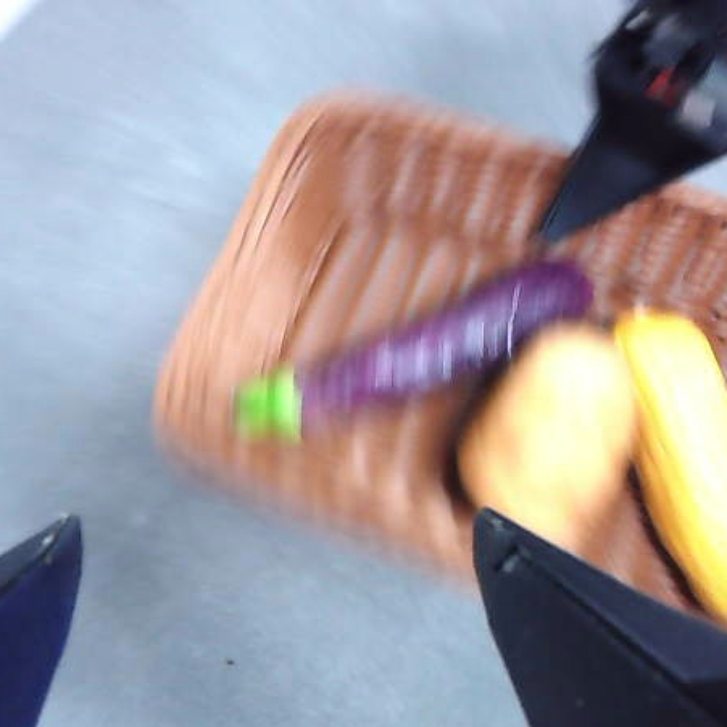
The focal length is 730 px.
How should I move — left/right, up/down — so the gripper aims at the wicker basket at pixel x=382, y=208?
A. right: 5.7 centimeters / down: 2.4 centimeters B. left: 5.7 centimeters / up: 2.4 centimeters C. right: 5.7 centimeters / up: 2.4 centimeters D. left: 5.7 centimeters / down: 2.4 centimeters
C

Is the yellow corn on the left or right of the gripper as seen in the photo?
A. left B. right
B

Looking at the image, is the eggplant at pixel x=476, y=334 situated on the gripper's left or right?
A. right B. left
A

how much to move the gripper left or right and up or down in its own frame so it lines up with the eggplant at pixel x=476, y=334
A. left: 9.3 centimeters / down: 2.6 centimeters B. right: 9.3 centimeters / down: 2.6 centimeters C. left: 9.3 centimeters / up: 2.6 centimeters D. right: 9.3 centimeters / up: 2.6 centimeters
B

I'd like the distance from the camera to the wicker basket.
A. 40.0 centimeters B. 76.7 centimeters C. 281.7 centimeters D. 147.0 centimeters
A

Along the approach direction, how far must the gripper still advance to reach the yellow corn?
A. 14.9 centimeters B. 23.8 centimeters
A

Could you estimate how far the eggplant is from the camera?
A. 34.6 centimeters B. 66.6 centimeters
A

